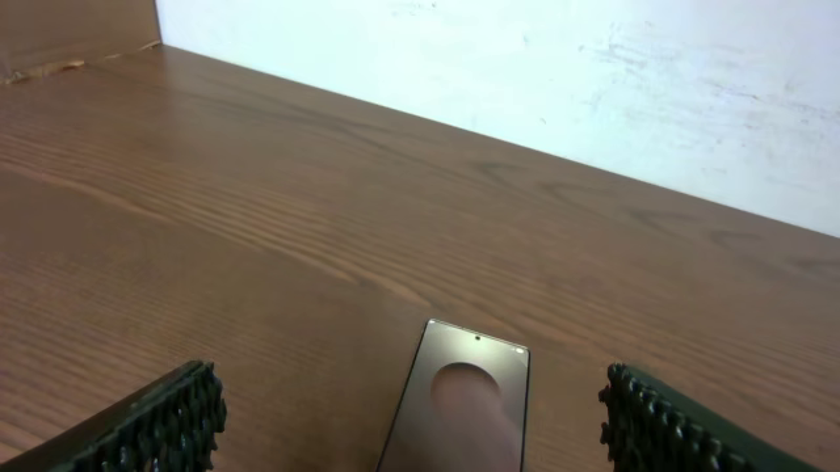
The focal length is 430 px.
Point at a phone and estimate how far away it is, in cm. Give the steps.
Position in the image: (456, 433)
Edges: (403, 394), (524, 431)
Size in the image = √((524 − 403)² + (431 − 394)²) = 127 px
Physical size ≈ 7.6 cm
Distance from the camera = focal length × physical size / size in the image = 430 × 7.6 / 127 = 25.7 cm
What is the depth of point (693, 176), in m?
0.571
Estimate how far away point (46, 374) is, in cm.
23.3
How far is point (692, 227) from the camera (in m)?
0.515
